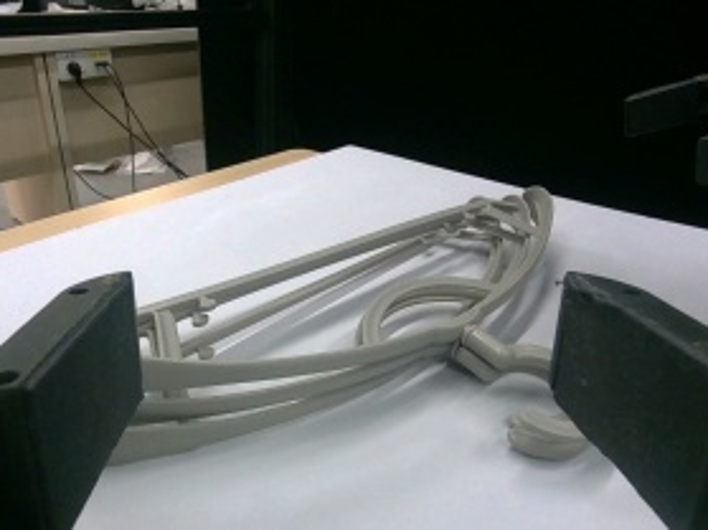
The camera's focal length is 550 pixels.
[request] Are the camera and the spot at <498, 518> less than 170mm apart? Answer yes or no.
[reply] no
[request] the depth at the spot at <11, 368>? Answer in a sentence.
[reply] By my estimate, the spot at <11, 368> is 64mm from the camera.
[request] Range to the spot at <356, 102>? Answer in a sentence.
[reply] From the viewpoint of this photo, the spot at <356, 102> is 1345mm away.
